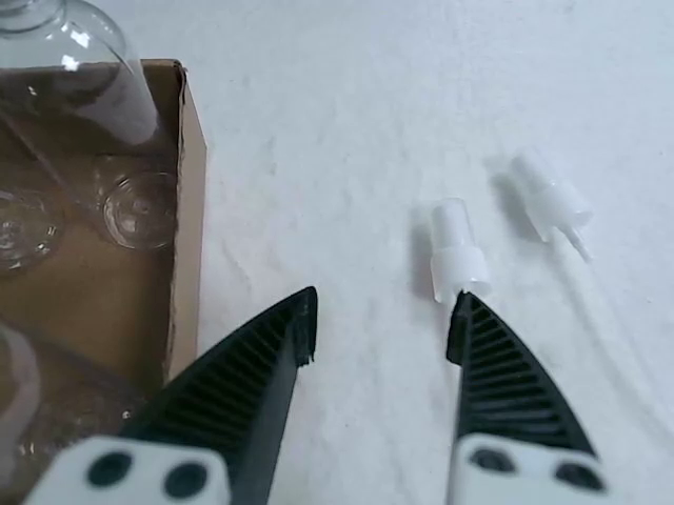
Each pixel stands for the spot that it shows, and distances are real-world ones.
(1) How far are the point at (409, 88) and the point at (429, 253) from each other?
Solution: around 3.9 inches
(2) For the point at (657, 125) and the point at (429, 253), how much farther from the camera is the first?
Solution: around 1.7 inches
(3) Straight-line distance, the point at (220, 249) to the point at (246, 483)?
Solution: around 5.3 inches
